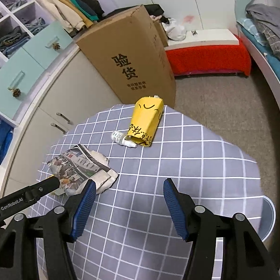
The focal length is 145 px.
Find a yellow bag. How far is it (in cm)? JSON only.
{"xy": [146, 122], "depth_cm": 25.3}
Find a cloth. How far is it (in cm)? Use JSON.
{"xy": [141, 234], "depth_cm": 21.0}
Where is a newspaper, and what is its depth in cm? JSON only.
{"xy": [82, 171], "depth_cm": 29.3}
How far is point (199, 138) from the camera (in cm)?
24.0
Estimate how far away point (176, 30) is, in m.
0.896
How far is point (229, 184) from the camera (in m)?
0.182
